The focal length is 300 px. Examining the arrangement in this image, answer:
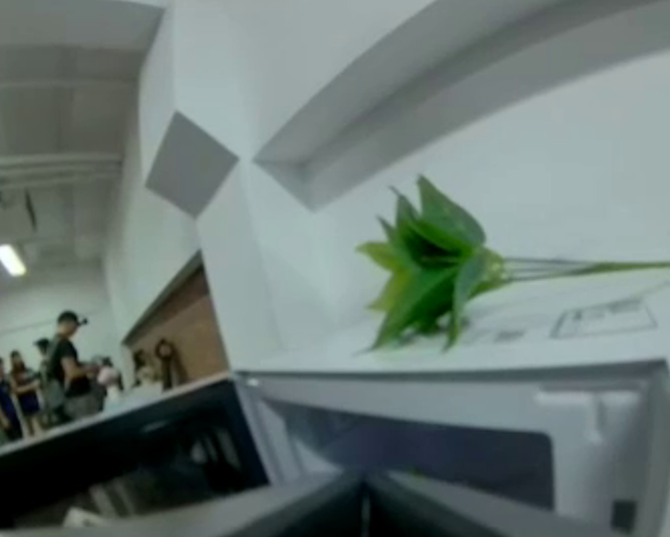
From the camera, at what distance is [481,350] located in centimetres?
13.0

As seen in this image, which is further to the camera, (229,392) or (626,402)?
(229,392)

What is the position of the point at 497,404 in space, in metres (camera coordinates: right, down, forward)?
(0.068, 0.055, 0.107)

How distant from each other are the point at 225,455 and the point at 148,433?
82mm

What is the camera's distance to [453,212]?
9.91 inches

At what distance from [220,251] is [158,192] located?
0.344 m

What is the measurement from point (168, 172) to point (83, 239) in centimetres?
498.4

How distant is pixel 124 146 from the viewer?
2.504 m

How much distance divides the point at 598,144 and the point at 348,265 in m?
0.593

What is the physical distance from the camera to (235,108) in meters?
0.791

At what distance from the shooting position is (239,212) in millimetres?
793

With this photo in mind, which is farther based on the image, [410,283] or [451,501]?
[410,283]

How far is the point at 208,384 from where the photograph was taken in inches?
11.01

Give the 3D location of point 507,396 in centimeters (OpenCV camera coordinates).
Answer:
(7.0, 5.0, 10.4)

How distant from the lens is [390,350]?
0.190m

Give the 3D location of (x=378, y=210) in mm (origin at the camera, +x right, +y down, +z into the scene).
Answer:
(99, -135, 707)

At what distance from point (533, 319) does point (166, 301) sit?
8.212ft

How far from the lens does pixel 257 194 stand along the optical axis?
2.518ft

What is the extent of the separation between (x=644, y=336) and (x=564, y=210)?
0.453 metres

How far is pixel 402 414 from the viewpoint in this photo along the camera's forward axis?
14.7 cm

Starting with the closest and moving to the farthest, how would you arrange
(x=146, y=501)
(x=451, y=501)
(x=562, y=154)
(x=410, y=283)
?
(x=451, y=501), (x=410, y=283), (x=146, y=501), (x=562, y=154)

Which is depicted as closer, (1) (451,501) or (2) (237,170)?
(1) (451,501)

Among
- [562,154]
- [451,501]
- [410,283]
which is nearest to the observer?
[451,501]
